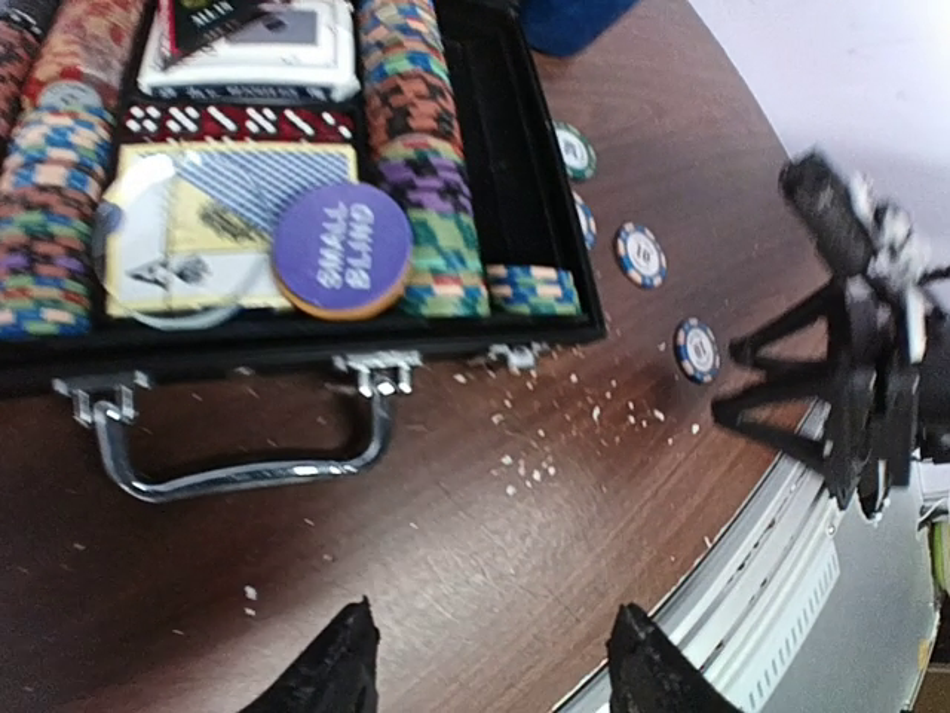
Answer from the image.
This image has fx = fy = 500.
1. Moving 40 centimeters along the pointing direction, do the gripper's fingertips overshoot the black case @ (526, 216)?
Yes
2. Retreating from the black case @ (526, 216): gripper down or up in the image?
Down
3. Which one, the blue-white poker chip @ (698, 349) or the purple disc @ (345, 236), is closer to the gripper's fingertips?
The purple disc
